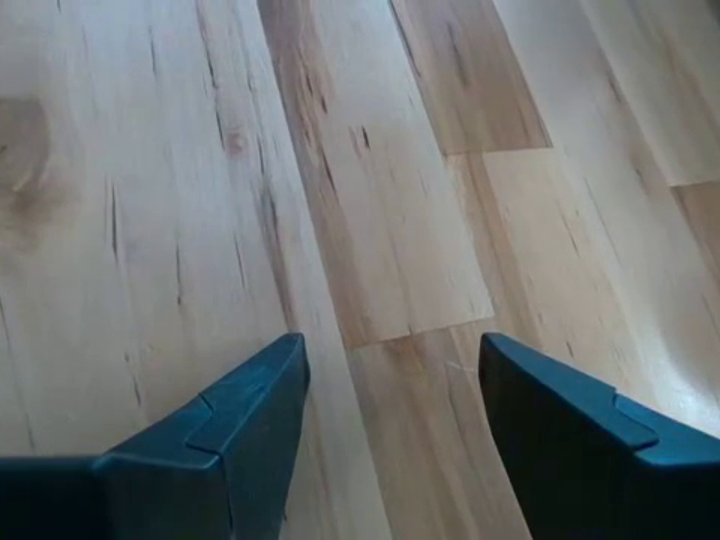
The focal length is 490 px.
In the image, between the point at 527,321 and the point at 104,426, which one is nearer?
the point at 104,426

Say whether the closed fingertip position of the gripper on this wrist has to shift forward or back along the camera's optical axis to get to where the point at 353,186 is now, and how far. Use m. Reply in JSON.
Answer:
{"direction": "forward", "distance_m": 0.023}

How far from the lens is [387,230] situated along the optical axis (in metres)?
0.131

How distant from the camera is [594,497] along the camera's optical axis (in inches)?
2.56

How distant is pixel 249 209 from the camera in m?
0.120

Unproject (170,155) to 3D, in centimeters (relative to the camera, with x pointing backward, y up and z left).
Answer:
(-11.8, 2.8, 4.6)

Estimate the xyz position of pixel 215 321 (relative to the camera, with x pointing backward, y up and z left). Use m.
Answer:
(-0.109, -0.012, 0.033)

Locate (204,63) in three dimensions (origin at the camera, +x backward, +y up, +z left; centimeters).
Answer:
(-13.0, 5.5, 4.2)

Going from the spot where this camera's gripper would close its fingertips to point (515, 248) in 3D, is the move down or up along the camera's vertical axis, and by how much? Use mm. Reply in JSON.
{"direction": "up", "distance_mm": 25}

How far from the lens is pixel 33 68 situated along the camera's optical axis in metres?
0.115

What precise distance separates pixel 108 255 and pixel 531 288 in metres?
0.110

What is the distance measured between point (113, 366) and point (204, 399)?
0.039m

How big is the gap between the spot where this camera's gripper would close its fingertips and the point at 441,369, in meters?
0.019

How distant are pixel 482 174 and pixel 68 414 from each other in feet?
0.402

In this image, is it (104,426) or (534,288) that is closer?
(104,426)

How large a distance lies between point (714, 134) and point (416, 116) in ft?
0.429

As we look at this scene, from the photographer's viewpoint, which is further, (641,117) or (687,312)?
(641,117)

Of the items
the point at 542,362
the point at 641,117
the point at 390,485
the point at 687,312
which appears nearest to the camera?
the point at 542,362

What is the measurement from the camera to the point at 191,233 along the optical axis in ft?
0.374

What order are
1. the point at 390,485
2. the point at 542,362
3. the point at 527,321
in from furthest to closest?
the point at 527,321
the point at 390,485
the point at 542,362

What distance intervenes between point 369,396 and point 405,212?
5.1 centimetres

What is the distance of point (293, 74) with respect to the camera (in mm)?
138

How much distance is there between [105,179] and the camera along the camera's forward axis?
0.366 ft

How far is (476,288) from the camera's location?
134mm

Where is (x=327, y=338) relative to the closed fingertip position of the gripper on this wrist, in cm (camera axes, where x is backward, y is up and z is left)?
(-0.7, 0.3, 1.7)

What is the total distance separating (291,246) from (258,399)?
55mm

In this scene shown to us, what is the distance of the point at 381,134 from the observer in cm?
14.1
